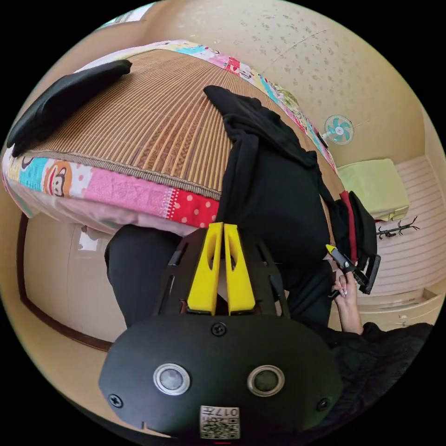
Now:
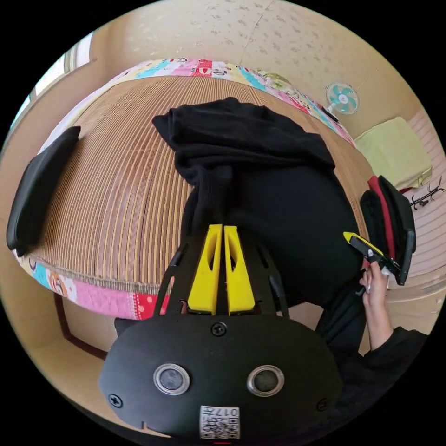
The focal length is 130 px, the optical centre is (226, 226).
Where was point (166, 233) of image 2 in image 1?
[207, 153]
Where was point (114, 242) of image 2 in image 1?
[157, 144]
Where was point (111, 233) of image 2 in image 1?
[156, 137]
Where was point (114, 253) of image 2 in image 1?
[155, 151]
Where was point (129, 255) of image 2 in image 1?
[171, 156]
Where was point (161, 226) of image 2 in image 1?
[203, 148]
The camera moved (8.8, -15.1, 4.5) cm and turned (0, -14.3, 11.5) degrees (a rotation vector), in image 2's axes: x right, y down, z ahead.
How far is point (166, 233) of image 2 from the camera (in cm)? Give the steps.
Match in image 1: (207, 153)
Lens distortion: too large to triangulate
Estimated depth ~ 19.6 cm
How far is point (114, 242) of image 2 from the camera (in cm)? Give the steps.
Match in image 1: (157, 144)
Lens distortion: too large to triangulate
Estimated depth ~ 17.0 cm
